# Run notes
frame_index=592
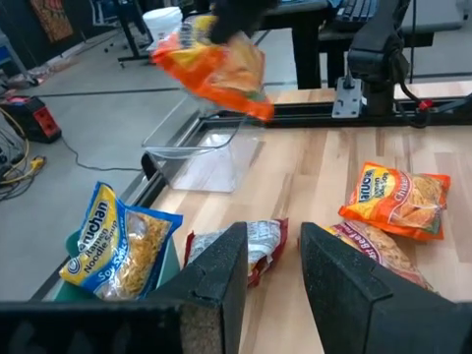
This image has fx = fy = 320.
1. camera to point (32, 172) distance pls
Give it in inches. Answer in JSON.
{"estimate_in": 103.9}
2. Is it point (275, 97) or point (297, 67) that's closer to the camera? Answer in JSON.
{"estimate": "point (275, 97)"}
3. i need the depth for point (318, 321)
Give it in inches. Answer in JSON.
{"estimate_in": 3.4}
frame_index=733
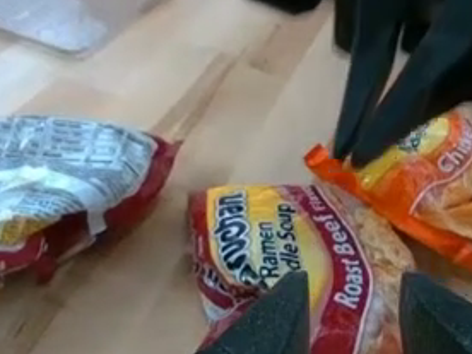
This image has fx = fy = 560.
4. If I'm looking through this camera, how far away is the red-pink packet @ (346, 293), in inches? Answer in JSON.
{"estimate_in": 8.4}
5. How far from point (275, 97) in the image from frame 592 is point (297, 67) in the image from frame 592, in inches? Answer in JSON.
{"estimate_in": 11.4}
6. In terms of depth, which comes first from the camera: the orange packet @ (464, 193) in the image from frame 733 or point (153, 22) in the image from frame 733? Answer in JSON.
{"estimate": "orange packet @ (464, 193) in the image from frame 733"}
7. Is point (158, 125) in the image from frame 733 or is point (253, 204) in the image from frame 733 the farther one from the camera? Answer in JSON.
{"estimate": "point (158, 125) in the image from frame 733"}
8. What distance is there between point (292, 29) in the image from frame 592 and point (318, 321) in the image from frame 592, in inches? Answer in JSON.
{"estimate_in": 39.5}
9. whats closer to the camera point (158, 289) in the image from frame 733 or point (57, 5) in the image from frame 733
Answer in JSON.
{"estimate": "point (158, 289) in the image from frame 733"}
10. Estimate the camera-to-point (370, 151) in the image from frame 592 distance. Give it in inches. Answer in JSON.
{"estimate_in": 21.3}
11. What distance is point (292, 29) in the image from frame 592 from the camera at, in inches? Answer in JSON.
{"estimate_in": 37.6}
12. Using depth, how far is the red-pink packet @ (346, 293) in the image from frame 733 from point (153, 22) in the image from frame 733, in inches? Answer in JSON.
{"estimate_in": 11.5}
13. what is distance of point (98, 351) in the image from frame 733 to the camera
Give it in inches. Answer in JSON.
{"estimate_in": 9.3}
